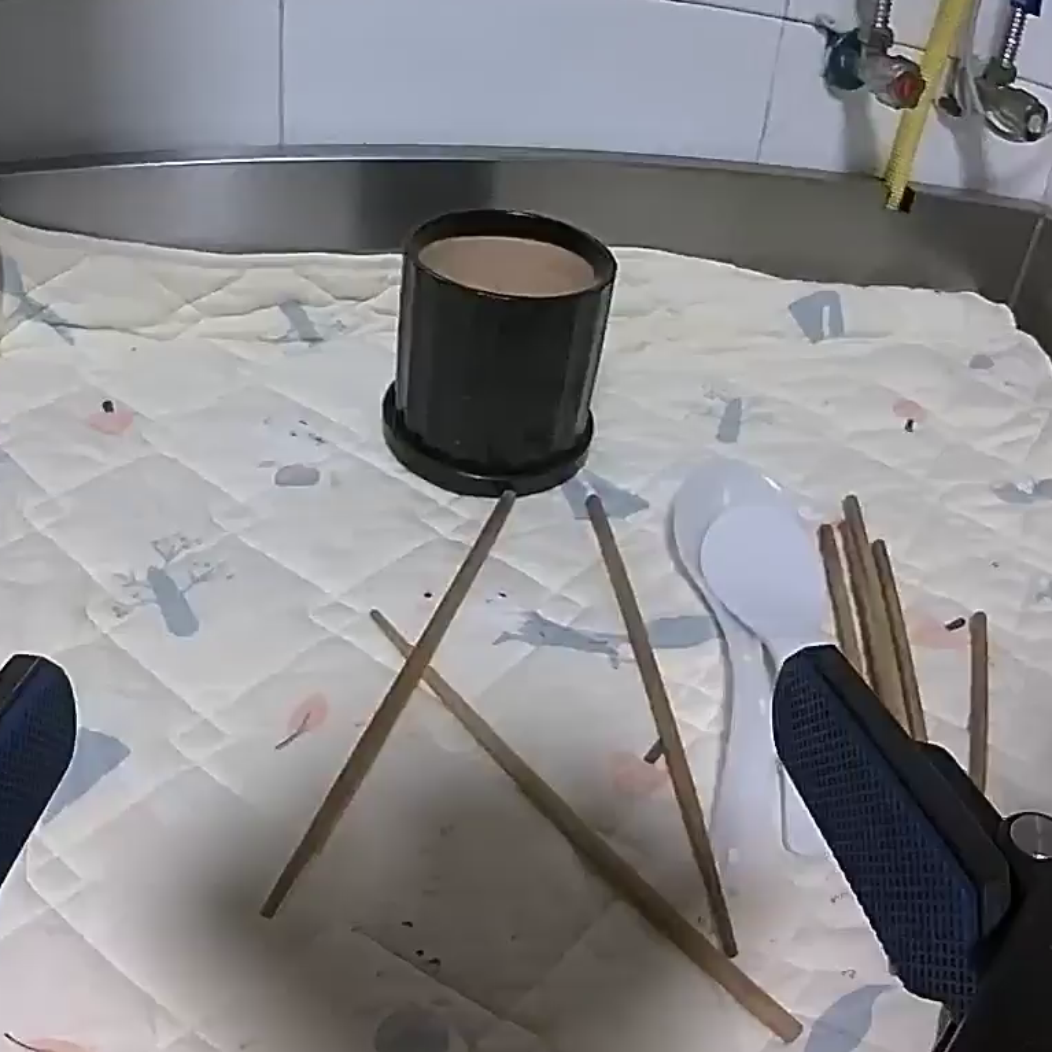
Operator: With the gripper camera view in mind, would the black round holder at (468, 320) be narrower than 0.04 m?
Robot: nope
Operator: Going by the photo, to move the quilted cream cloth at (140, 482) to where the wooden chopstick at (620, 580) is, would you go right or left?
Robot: right
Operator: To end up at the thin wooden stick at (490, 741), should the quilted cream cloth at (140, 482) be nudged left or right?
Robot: right
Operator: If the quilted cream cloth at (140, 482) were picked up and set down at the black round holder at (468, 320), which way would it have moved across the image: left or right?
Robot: right
